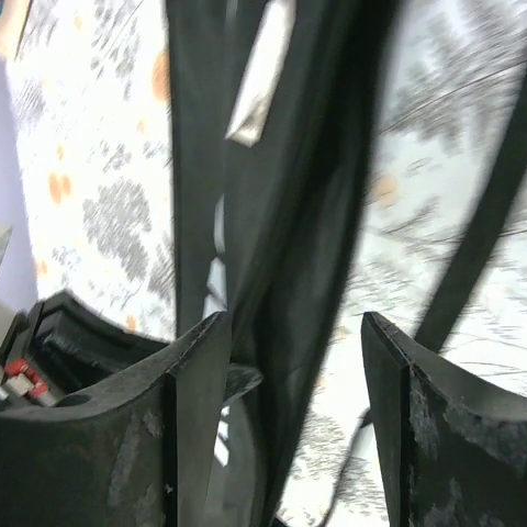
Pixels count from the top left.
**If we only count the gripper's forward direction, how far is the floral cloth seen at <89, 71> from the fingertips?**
32.9 centimeters

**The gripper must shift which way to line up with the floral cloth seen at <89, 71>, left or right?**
left

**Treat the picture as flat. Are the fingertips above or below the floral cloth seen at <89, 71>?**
below

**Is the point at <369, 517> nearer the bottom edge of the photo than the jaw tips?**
yes

